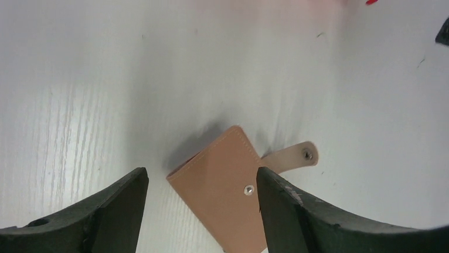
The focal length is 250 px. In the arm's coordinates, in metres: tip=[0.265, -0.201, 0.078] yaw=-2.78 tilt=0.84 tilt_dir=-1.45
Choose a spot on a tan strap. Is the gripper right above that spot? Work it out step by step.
Tan strap: at (296, 157)
Spot straight below the gripper: (182, 158)
Error right in the image ≈ 0.106 m
Error up in the image ≈ -0.002 m
Image right, in the arm's axes = (cos(yaw), sin(yaw)) = (cos(-2.78), sin(-2.78)) = (-0.935, -0.354)
Image up, in the arm's axes = (-sin(yaw), cos(yaw)) = (0.354, -0.935)
Move = error right × image right + error up × image up = 0.106 × (-0.935, -0.354) + (-0.002) × (0.354, -0.935) = (-0.100, -0.036) m
New position = tip + move = (0.265, -0.201) + (-0.100, -0.036) = (0.165, -0.237) m
Length of the move = √((-0.100)² + (-0.036)²) = 0.106 m
Lined up (within 0.02 m)? 0.106 ≥ 0.02, so no
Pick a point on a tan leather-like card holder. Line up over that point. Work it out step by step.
Tan leather-like card holder: at (212, 181)
Spot straight below the gripper: (182, 158)
Error right in the image ≈ 0.022 m
Error up in the image ≈ -0.018 m
Image right, in the arm's axes = (cos(yaw), sin(yaw)) = (cos(-2.78), sin(-2.78)) = (-0.935, -0.354)
Image up, in the arm's axes = (-sin(yaw), cos(yaw)) = (0.354, -0.935)
Move = error right × image right + error up × image up = 0.022 × (-0.935, -0.354) + (-0.018) × (0.354, -0.935) = (-0.027, 0.009) m
New position = tip + move = (0.265, -0.201) + (-0.027, 0.009) = (0.238, -0.192) m
Length of the move = √((-0.027)² + 0.009²) = 0.028 m
Lined up before moving (within 0.02 m)? 0.028 ≥ 0.02, so no
